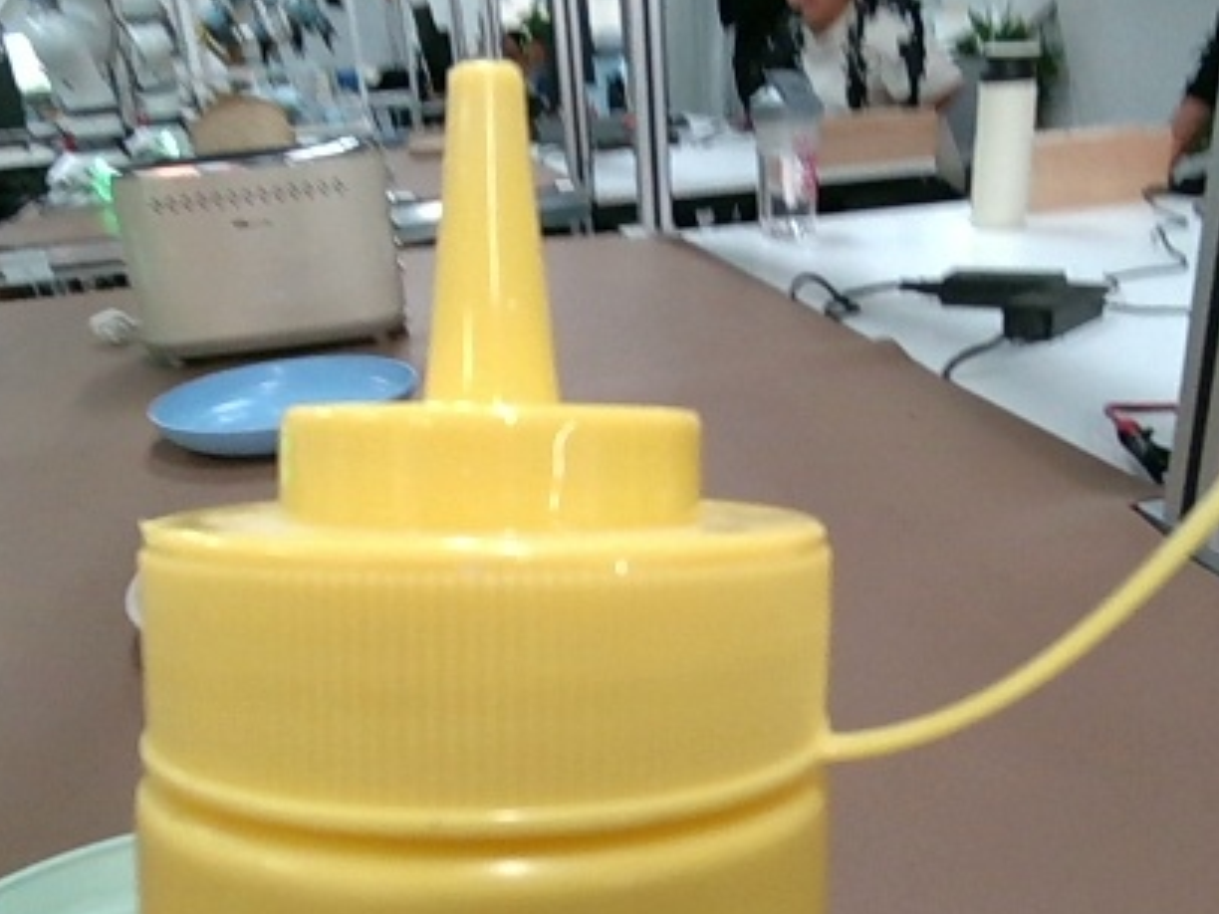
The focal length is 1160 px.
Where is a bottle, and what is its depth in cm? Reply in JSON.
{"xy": [482, 855], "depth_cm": 8.5}
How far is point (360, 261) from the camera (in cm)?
107.0
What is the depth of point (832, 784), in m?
0.420
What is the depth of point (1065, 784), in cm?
40.2
